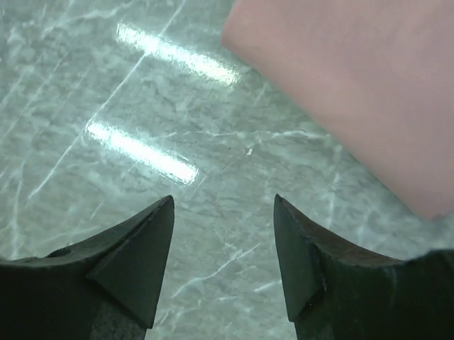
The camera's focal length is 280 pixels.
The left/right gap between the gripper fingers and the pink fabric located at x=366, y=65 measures 4.6in to the right.
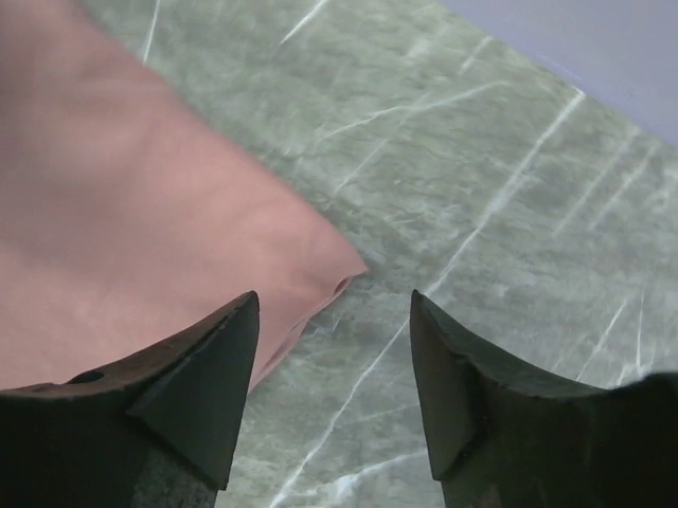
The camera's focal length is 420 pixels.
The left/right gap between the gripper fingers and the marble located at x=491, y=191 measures 3.5in to the right.
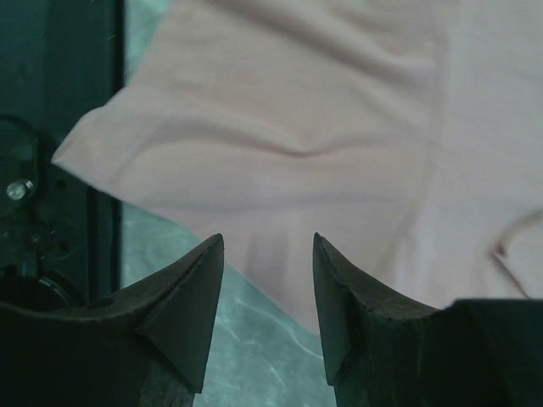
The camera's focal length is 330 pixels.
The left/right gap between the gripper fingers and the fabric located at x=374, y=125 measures 2.4in to the right.
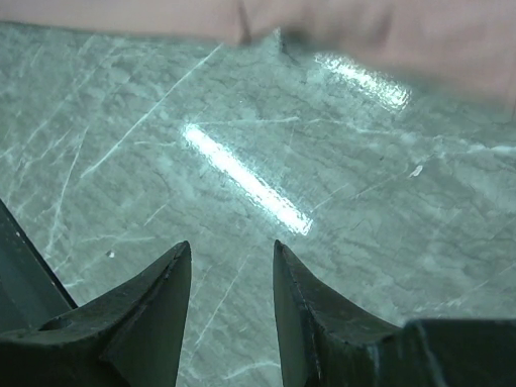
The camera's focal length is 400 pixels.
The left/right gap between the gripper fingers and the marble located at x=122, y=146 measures 4.1in to the left.
